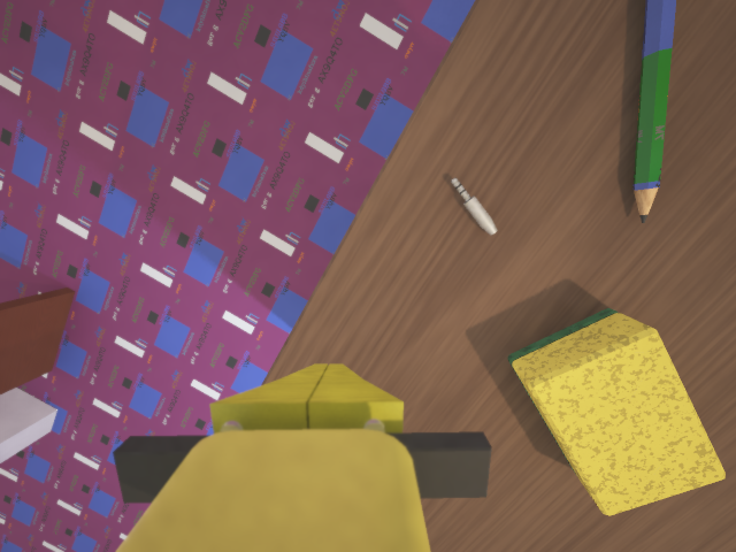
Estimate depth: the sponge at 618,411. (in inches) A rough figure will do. 5 inches.
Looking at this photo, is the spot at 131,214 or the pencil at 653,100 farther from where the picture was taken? The spot at 131,214.
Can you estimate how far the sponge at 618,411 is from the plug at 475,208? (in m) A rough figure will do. 0.12 metres.
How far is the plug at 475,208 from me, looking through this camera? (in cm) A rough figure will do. 15 centimetres.
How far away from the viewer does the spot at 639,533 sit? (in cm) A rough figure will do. 19 centimetres.
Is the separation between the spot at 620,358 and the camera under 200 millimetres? Yep.
